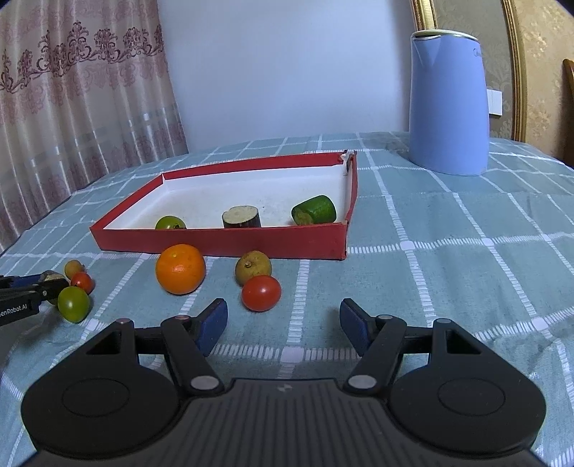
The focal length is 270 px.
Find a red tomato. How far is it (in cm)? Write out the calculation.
Pixel: (262, 291)
Edges: (241, 293), (281, 293)
Size in pixels = 281 - 241 = 40 px
Real size ≈ 2.7 cm
Distance from the camera = focal length * real size / size in pixels = 270 * 2.7 / 40 = 18.2 cm
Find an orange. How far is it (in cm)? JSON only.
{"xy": [180, 268], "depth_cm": 20.0}
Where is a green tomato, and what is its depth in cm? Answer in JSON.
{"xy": [72, 299], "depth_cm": 18.5}
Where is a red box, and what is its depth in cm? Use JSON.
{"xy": [196, 195], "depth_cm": 39.0}
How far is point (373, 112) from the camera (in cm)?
93.6
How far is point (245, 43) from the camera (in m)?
0.948
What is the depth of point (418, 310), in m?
0.160
